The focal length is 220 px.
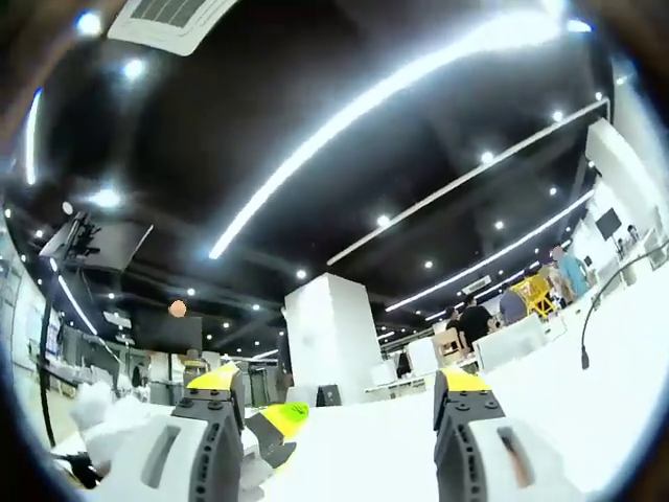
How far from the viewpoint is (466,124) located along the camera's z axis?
1.915 metres

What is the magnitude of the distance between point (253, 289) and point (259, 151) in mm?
2605

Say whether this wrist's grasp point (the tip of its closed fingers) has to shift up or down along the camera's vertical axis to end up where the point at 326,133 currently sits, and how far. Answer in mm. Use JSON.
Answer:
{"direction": "up", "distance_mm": 1075}

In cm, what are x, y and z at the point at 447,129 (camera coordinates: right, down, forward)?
(129.1, -161.3, 198.1)

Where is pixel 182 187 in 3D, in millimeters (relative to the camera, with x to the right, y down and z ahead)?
(-1825, -932, 2010)

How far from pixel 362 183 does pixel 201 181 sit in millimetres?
1916

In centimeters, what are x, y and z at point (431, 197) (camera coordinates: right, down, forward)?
(117.8, -87.8, 251.1)

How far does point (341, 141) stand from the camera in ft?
6.769

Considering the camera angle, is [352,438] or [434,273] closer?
[352,438]

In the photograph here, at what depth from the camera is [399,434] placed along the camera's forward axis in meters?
0.361

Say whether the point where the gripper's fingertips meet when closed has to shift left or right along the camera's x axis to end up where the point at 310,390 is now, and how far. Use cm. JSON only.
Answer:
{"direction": "left", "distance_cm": 20.7}

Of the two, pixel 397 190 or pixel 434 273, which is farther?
pixel 434 273

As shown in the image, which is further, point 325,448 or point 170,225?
point 170,225

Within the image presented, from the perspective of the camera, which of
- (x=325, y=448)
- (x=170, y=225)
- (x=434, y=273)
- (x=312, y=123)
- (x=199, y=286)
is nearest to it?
(x=325, y=448)

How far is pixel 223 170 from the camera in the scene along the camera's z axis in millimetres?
2019

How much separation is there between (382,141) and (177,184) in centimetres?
240.5

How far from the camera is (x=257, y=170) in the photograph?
213.2 centimetres

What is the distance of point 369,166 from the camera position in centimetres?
235.7

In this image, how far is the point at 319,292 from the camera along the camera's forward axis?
3.215m

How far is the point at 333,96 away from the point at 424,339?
2.622m

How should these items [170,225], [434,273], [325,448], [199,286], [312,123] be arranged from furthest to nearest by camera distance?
1. [434,273]
2. [199,286]
3. [170,225]
4. [312,123]
5. [325,448]

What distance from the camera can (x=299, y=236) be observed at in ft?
10.119

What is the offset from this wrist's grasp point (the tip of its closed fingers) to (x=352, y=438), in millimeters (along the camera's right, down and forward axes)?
(25, 354, 281)

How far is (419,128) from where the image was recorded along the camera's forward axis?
198.8 centimetres

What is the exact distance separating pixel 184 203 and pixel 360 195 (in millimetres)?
2240

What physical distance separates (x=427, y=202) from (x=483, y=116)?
4.724ft

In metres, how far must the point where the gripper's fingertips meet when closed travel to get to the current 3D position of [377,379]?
2.664
